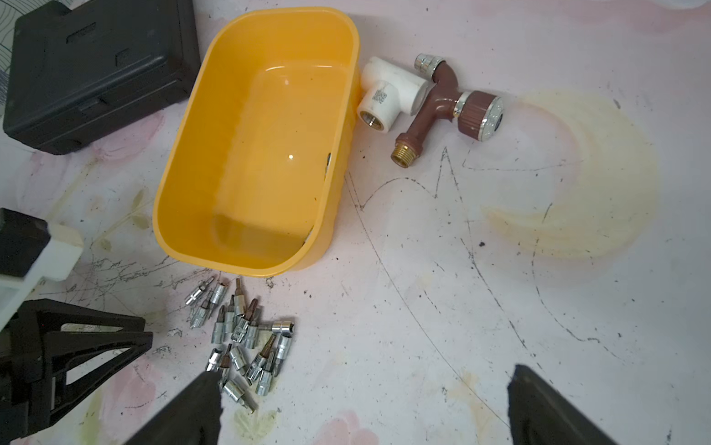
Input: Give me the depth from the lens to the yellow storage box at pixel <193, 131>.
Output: Roughly 30.3cm from the viewpoint.
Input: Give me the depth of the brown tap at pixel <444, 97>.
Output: Roughly 28.3cm from the viewpoint.
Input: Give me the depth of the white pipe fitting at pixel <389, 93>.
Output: Roughly 28.6cm from the viewpoint.
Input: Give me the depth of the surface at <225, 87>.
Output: Roughly 33.2cm from the viewpoint.
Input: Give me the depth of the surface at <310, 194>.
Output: Roughly 31.7cm from the viewpoint.
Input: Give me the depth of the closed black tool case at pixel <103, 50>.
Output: Roughly 35.4cm from the viewpoint.
